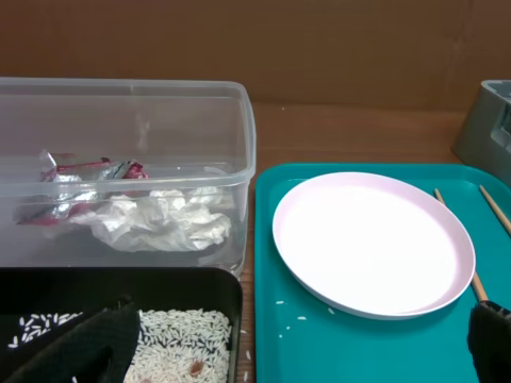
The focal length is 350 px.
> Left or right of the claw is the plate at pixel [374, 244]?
Right.
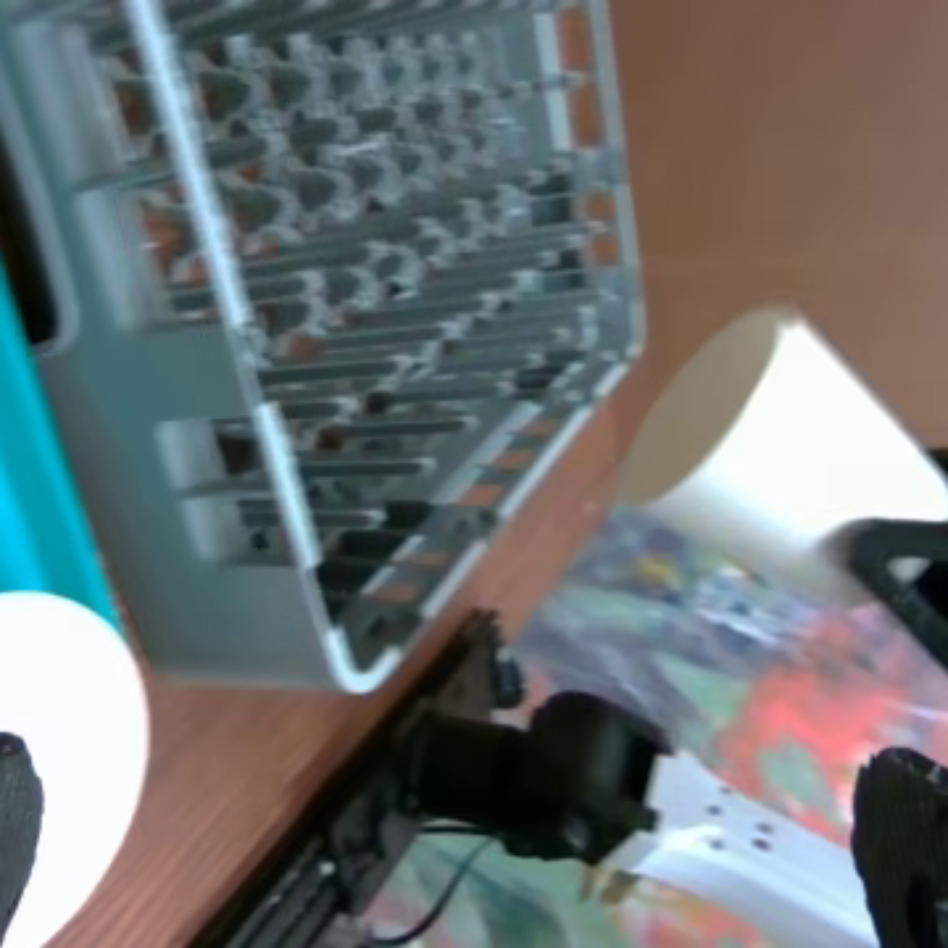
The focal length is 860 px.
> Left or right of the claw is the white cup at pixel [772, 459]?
Right.
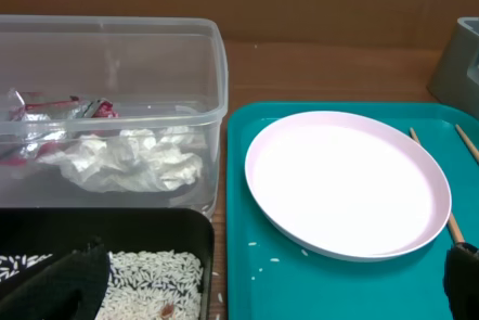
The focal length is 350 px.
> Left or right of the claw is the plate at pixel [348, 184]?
Right.
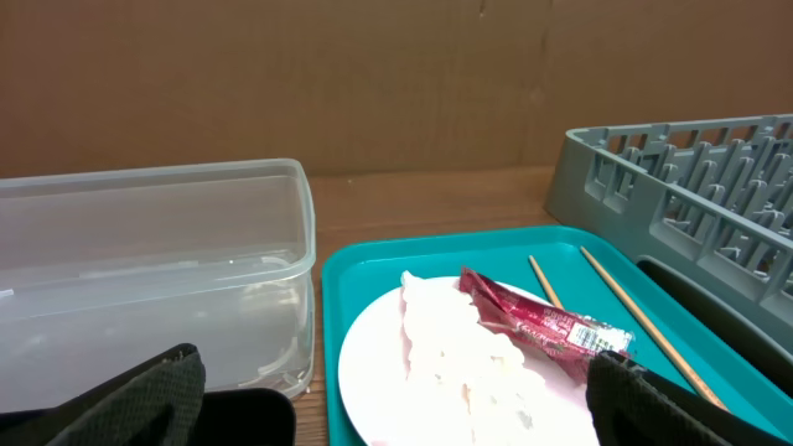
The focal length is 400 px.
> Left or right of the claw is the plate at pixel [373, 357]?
Left.
